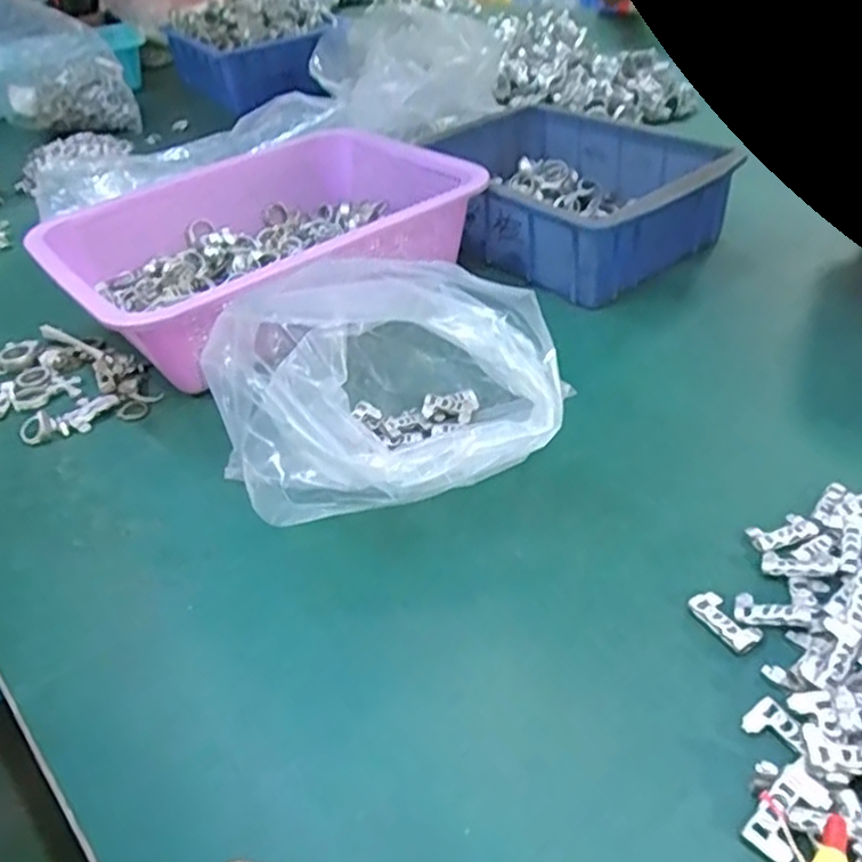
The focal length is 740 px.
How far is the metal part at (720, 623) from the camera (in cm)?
32.2
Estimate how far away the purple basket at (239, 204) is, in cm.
58.9
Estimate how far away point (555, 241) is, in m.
0.591
